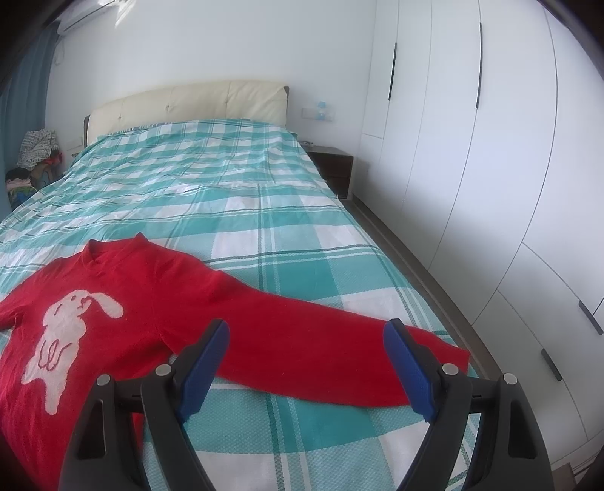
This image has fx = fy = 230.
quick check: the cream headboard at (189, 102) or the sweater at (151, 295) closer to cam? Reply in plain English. The sweater is closer.
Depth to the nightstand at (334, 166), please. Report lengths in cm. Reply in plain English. That's 150.0 centimeters.
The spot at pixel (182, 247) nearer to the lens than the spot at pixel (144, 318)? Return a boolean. False
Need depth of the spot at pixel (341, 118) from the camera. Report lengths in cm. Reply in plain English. That's 162.7 centimeters.
